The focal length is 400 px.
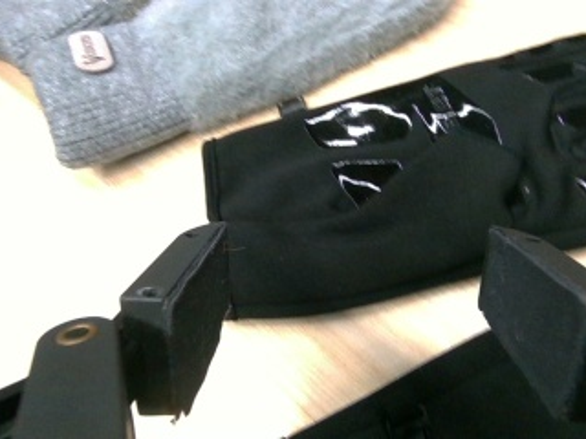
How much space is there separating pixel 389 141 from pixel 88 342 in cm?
13.9

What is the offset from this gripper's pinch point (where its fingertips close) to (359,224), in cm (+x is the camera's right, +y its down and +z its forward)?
(1.0, -0.5, 3.6)

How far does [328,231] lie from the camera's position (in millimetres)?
150

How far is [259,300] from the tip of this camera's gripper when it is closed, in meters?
0.05

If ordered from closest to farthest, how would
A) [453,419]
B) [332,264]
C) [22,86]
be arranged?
1. [453,419]
2. [332,264]
3. [22,86]

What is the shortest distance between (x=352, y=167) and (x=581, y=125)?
0.09 metres

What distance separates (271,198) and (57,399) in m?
0.12

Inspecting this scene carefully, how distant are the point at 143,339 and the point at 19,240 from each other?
0.17 meters

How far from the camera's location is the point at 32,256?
189mm

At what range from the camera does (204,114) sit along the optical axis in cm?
19.6

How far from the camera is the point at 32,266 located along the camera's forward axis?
18.7 cm

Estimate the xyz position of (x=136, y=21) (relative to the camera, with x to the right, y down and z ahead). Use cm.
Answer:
(-8.5, -10.8, 22.1)

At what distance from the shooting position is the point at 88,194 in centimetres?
20.0

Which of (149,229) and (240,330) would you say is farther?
(149,229)

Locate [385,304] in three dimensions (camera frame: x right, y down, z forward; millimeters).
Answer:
(34, 31, 145)

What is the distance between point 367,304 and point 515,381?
2.08 inches

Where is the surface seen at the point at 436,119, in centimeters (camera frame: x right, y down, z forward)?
(6.2, -4.3, 16.8)

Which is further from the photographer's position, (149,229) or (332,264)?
(149,229)

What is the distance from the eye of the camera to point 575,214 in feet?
0.45

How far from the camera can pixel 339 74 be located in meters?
0.20

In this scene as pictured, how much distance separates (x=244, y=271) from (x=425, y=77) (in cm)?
12.2

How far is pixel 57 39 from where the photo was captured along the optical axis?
20.6 cm

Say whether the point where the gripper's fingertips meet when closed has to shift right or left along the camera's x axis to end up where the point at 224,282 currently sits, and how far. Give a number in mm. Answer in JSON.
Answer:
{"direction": "left", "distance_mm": 32}

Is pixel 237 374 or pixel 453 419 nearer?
pixel 453 419

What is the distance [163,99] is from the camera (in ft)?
0.62

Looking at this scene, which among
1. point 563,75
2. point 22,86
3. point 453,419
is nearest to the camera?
point 453,419

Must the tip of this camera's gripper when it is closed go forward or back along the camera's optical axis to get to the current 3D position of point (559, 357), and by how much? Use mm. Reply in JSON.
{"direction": "back", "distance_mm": 45}
